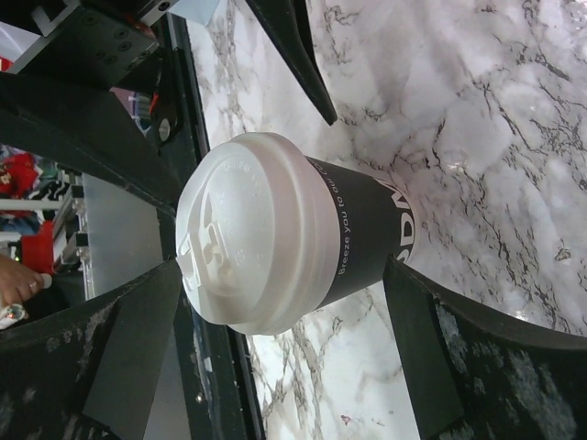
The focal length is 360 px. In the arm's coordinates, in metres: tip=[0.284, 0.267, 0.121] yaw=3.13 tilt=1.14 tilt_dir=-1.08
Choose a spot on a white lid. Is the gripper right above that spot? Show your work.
White lid: pixel (258, 258)
Spot straight below the gripper: (281, 269)
Offset right in the picture ≈ 0.006 m (measured in the arm's xy plane; from this camera angle, the point appears left of the landing spot)
Offset up in the picture ≈ 0.005 m
Picture right, in the arm's axes = (cos(yaw), sin(yaw)) = (cos(3.13), sin(3.13)) = (-1.000, 0.012)
Picture up, in the arm's axes = (-sin(yaw), cos(yaw)) = (-0.012, -1.000)
Move = offset right × picture right + offset up × picture up = 0.006 × (-1.000, 0.012) + 0.005 × (-0.012, -1.000) = (-0.006, -0.005) m
Goal = tip + move = (0.284, 0.267) + (-0.006, -0.005) = (0.278, 0.262) m
Length of the move = √((-0.006)² + (-0.005)²) = 0.008 m
Lined up (within 0.02 m)? 0.008 < 0.02, so yes
